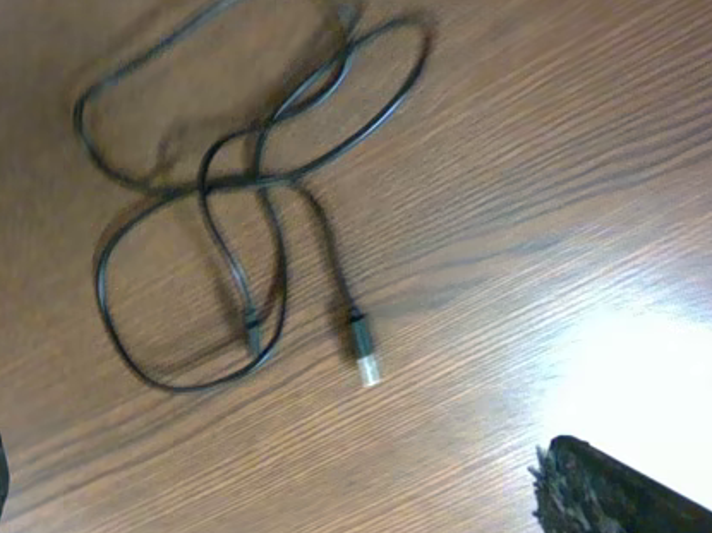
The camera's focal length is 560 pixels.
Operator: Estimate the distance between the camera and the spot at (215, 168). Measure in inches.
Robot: Somewhere near 9.3 inches.
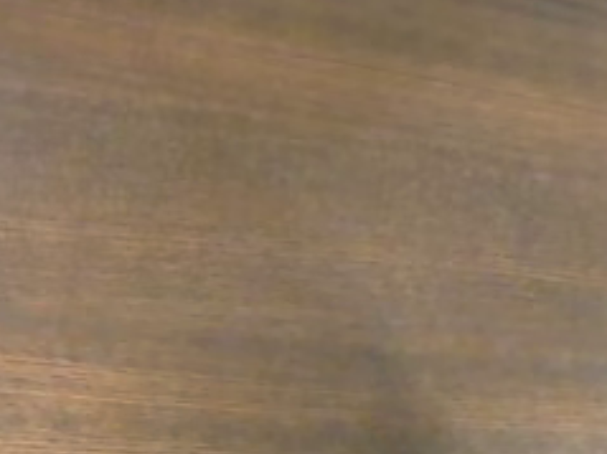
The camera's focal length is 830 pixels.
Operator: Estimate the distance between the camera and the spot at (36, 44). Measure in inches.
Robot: Somewhere near 15.3 inches.
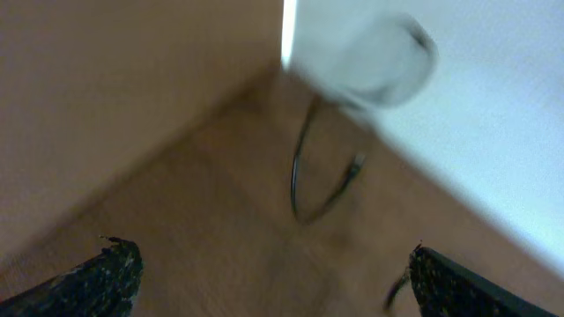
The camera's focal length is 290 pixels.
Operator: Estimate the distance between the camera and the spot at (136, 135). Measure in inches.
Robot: Somewhere near 9.5 inches.
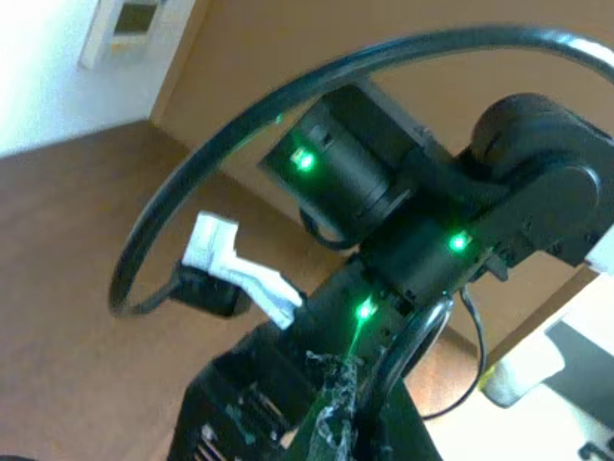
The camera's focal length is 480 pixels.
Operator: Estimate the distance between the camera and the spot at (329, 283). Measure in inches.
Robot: Somewhere near 10.3 inches.
